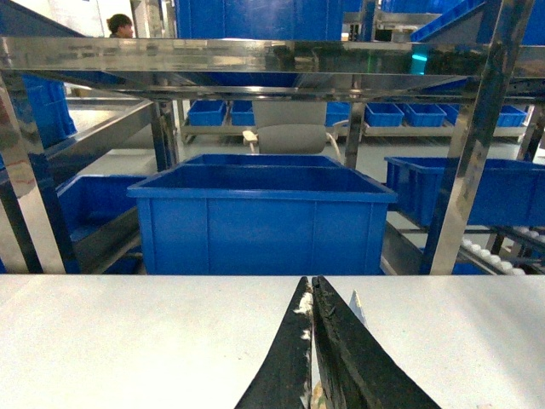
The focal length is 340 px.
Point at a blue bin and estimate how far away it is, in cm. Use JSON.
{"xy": [241, 221], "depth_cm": 59.9}
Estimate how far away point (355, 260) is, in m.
0.629
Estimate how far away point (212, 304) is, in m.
0.501
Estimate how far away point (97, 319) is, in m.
0.467
